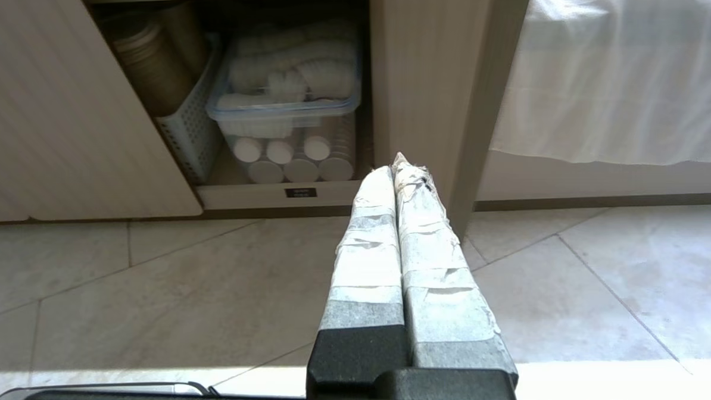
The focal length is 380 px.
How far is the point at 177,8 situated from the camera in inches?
31.97

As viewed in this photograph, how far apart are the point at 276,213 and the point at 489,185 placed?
0.51 meters

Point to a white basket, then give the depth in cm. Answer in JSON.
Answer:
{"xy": [187, 130], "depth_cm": 80.9}

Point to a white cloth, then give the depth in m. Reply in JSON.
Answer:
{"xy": [623, 77], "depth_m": 0.597}

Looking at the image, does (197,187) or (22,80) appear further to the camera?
(197,187)

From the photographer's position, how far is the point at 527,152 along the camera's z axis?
741mm

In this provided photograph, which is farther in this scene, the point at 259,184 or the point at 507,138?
the point at 259,184

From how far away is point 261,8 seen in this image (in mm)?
1009

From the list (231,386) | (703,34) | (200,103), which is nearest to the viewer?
(703,34)

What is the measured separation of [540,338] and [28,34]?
97.8cm

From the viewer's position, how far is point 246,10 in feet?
3.28

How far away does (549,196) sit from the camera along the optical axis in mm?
873

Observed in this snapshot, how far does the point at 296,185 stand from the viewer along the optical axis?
2.786 ft

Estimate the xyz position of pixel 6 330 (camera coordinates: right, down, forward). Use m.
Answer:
(-0.716, 0.267, 0.789)

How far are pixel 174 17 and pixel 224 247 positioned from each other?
516mm

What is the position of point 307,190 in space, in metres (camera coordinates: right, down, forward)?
(-0.107, -0.021, 0.857)

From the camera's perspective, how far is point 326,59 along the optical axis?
844 mm

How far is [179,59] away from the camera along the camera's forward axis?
82.7 cm

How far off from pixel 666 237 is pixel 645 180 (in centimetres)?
13.8
